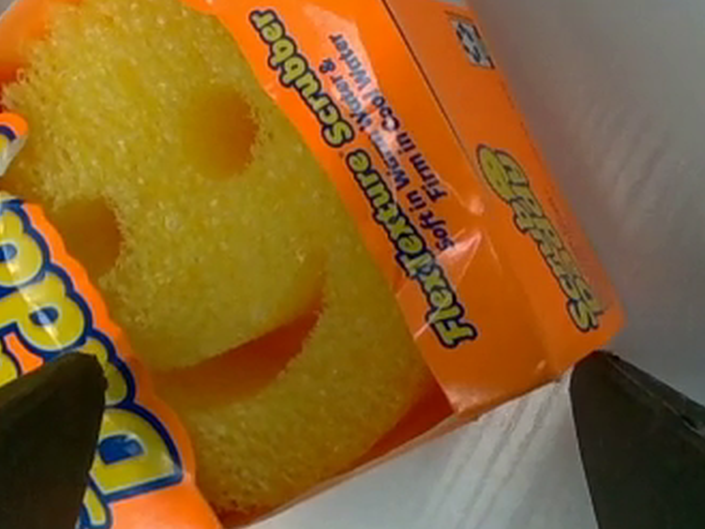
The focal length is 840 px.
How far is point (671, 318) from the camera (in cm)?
14.7
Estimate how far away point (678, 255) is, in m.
0.145
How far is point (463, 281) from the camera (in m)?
0.118
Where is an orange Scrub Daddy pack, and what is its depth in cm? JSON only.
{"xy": [232, 165], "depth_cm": 13.6}
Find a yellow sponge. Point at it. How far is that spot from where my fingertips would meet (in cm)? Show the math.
Where the fingertips would meet: at (332, 371), depth ≈ 14.9 cm
Yellow sponge: at (178, 185), depth ≈ 14.1 cm
Ahead = object depth - fingertip depth = 14.1 - 14.9 = -0.8 cm
Right of the fingertips ≈ -2.6 cm
Down from the fingertips ≈ -3.2 cm
Straight-line distance = √(ahead² + right² + down²) = √((-0.8)² + (-2.6)² + (-3.2)²) = 4.2 cm
